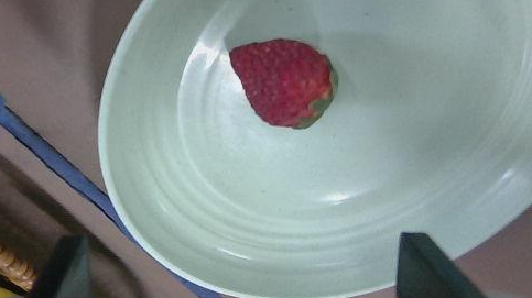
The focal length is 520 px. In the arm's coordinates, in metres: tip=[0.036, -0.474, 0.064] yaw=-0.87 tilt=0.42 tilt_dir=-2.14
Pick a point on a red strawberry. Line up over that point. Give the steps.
Red strawberry: pixel (289, 79)
Going straight down, the gripper lands at: (218, 135)
Offset right in the picture ≈ 0.025 m
Offset up in the picture ≈ 0.027 m
Picture right, in the arm's axes = (cos(yaw), sin(yaw)) = (cos(-0.87), sin(-0.87)) = (0.645, -0.764)
Picture up, in the arm's axes = (-sin(yaw), cos(yaw)) = (0.764, 0.645)
Move = offset right × picture right + offset up × picture up = 0.025 × (0.645, -0.764) + 0.027 × (0.764, 0.645) = (0.037, -0.002) m
Goal = tip + move = (0.036, -0.474) + (0.037, -0.002) = (0.073, -0.476) m
Length of the move = √(0.037² + (-0.002)²) = 0.037 m
Lined up to begin with (within 0.02 m)? 0.037 ≥ 0.02, so no
